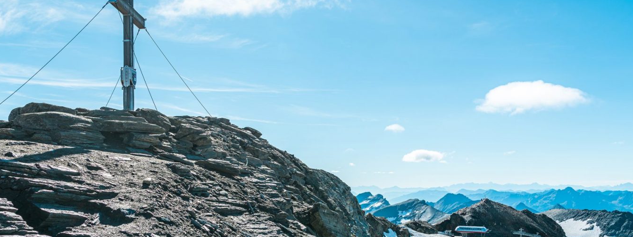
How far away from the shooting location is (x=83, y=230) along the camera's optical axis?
14.5 meters

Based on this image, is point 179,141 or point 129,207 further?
point 179,141

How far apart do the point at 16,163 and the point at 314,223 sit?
16.0 m

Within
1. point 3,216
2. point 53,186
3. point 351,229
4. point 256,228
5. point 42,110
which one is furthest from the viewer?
point 351,229

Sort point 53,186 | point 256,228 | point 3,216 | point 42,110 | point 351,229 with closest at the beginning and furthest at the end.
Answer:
point 3,216 → point 53,186 → point 256,228 → point 42,110 → point 351,229

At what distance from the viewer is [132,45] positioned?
28.4 meters

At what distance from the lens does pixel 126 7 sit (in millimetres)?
27733

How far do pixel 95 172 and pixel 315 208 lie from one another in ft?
42.9

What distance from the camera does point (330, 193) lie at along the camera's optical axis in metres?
38.0

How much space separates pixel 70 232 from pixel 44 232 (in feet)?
3.19

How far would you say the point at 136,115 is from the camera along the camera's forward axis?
28648 mm

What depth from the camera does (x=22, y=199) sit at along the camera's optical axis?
1506cm

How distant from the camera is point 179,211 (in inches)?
726

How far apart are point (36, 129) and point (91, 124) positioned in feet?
8.81

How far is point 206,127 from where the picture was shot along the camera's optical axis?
106 feet

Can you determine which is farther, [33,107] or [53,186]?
[33,107]

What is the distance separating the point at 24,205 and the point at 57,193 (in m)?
1.10

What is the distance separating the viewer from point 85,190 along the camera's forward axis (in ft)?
54.7

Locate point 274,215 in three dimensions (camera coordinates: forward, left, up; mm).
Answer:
(23958, 2278, -5262)

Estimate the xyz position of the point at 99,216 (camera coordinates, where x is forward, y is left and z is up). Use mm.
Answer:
(15657, 7721, -3512)

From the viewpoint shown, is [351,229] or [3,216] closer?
[3,216]

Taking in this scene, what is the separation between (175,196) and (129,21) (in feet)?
46.3

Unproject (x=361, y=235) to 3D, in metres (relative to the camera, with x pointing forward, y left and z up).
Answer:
(36.04, -3.67, -9.60)
